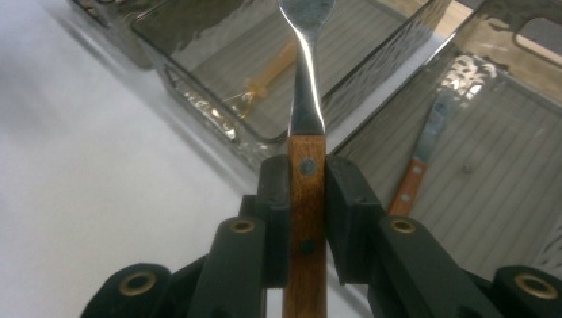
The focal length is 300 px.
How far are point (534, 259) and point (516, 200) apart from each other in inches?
1.79

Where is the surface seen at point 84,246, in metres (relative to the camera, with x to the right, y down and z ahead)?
(-0.150, 0.067, 0.223)

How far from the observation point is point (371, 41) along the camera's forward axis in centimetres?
32.0

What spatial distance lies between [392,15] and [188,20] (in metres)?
0.228

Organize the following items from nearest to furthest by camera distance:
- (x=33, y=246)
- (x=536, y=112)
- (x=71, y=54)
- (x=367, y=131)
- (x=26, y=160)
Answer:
(x=367, y=131), (x=33, y=246), (x=26, y=160), (x=536, y=112), (x=71, y=54)

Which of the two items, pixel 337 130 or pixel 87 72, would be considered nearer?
pixel 337 130

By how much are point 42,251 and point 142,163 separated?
3.79 inches

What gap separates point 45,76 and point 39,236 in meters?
0.169

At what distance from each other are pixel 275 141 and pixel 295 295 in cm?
10.5

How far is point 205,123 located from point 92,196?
11.0cm

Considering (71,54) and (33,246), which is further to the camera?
(71,54)

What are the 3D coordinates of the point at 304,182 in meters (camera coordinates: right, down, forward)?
(0.007, 0.007, 0.085)

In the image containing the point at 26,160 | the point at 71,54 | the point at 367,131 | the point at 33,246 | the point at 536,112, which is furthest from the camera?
the point at 71,54

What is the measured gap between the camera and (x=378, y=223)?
0.069 meters

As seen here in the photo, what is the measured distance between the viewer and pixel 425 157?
252 mm

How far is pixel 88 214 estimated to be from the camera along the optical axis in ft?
0.769

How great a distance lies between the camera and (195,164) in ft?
0.836

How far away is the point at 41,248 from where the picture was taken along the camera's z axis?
0.728ft

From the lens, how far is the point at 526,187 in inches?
9.67

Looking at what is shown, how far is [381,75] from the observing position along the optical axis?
0.871ft

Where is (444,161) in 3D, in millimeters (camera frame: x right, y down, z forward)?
(143, 2, 255)

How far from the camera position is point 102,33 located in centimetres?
31.0

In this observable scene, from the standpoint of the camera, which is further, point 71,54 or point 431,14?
point 71,54
